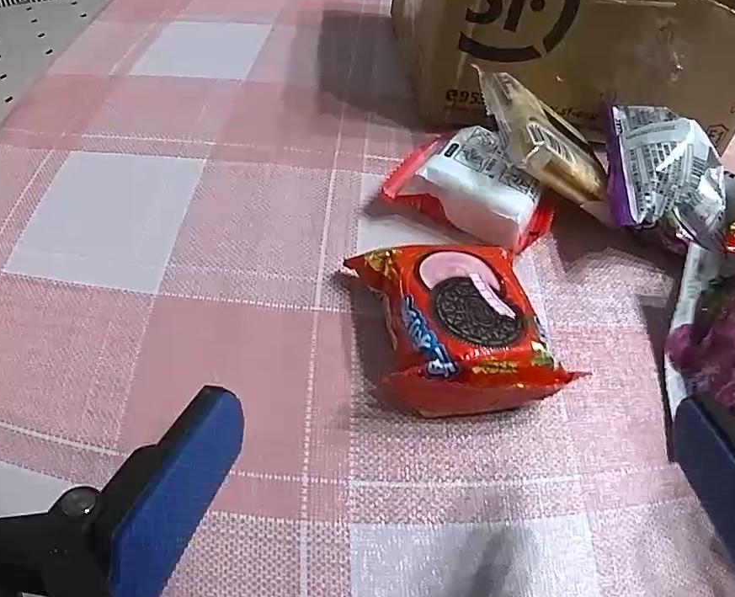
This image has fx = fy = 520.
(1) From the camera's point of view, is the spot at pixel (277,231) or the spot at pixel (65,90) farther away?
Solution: spot at pixel (65,90)
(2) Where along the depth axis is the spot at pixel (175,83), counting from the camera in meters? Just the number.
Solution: 0.338
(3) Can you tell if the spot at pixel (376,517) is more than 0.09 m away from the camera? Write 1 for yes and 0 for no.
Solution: 1
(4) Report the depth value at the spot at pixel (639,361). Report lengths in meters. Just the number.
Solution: 0.231
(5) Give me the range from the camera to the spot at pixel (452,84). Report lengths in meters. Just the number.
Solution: 0.294
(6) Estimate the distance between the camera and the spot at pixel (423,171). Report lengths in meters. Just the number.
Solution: 0.251
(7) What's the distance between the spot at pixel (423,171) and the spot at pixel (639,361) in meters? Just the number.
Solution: 0.145
